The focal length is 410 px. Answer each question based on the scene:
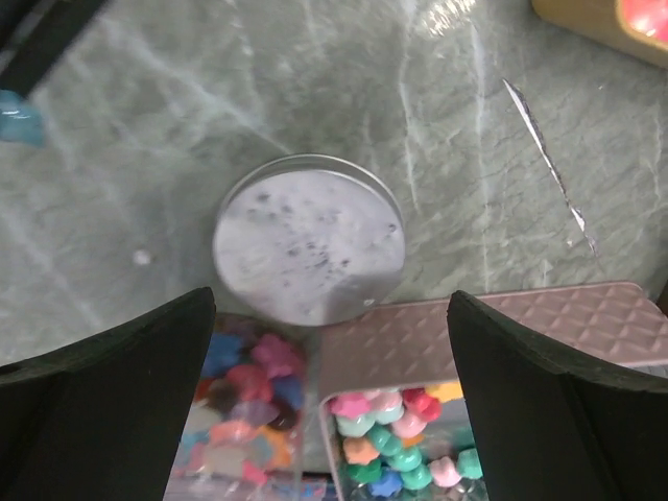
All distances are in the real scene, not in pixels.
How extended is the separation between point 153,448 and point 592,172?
191mm

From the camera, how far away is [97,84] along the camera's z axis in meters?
0.15

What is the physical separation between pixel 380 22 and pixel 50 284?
0.643ft

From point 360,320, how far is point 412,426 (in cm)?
8.6

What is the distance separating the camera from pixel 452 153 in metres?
0.17

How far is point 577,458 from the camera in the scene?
0.218 ft

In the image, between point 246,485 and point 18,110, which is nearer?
point 18,110

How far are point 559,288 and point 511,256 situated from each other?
0.04 meters

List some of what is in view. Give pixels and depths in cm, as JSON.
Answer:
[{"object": "pink quilted box", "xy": [418, 339], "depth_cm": 19.2}, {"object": "round lid", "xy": [310, 252], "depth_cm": 18.1}]

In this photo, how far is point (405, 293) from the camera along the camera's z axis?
0.691 feet

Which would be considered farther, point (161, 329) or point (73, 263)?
point (73, 263)

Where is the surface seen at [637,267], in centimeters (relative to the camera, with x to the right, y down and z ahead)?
(14.8, 1.0, 20.4)

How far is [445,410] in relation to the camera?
260 millimetres

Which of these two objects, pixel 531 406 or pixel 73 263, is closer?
pixel 531 406

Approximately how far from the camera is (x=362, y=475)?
27.1 centimetres

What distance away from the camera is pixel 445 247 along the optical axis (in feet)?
0.64

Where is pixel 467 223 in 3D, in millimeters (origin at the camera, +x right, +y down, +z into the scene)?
(57, -11, 188)

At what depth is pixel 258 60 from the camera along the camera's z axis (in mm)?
148
